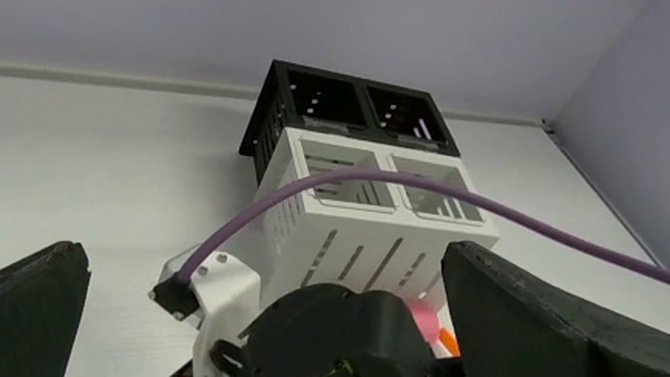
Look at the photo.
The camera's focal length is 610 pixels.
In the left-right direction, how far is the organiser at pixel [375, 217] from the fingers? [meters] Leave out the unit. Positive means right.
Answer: 0.079
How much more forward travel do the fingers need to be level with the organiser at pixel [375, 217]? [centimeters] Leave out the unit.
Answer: 20.8
